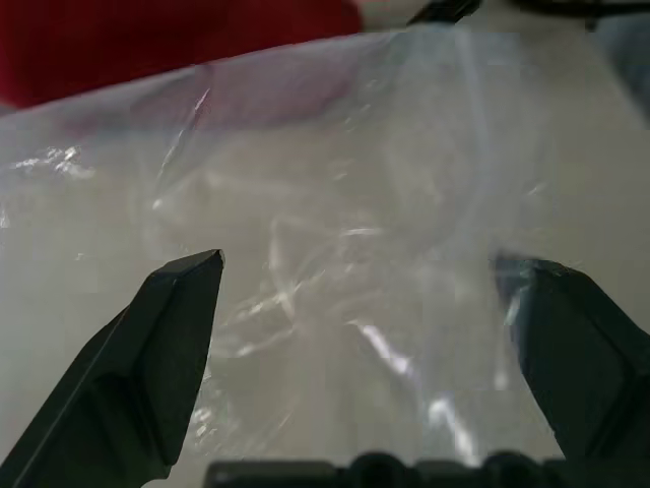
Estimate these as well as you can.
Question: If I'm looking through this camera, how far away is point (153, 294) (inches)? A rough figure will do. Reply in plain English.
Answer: The distance between the lens and point (153, 294) is 3 in.

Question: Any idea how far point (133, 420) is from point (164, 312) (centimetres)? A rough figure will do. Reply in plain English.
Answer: The actual distance between point (133, 420) and point (164, 312) is close to 2 cm.

